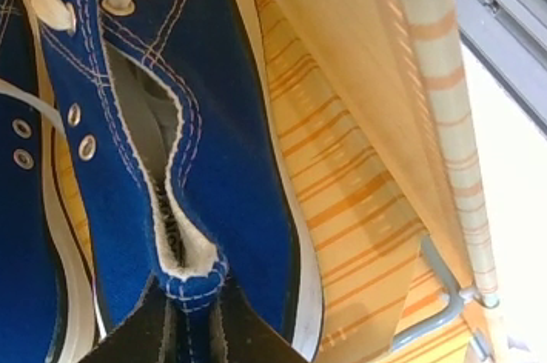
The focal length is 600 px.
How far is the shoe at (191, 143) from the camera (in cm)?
19.2
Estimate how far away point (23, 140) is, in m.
0.254
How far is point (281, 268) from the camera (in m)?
0.159
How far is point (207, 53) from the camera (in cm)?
19.0
